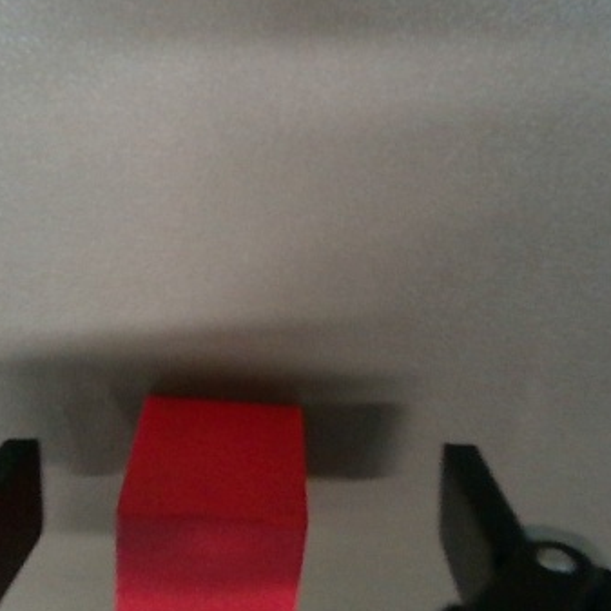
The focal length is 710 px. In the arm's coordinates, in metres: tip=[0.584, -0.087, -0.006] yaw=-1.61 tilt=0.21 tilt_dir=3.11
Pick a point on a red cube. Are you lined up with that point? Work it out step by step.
Red cube: at (211, 543)
Going straight down, the gripper lands at: (240, 489)
Gap right in the picture ≈ -0.003 m
Gap up in the picture ≈ 0.015 m, ignoring height (the point only appears below the landing spot because of the viewpoint)
Picture right, in the arm's axes = (cos(yaw), sin(yaw)) = (cos(-1.61), sin(-1.61)) = (-0.039, -0.999)
Picture up, in the arm's axes = (-sin(yaw), cos(yaw)) = (0.999, -0.039)
Move = gap right × picture right + gap up × picture up = -0.003 × (-0.039, -0.999) + 0.015 × (0.999, -0.039) = (0.015, 0.002) m
New position = tip + move = (0.584, -0.087) + (0.015, 0.002) = (0.599, -0.085) m
Length of the move = √(0.015² + 0.002²) = 0.015 m
Lined up (within 0.02 m)? 0.015 < 0.02, so yes
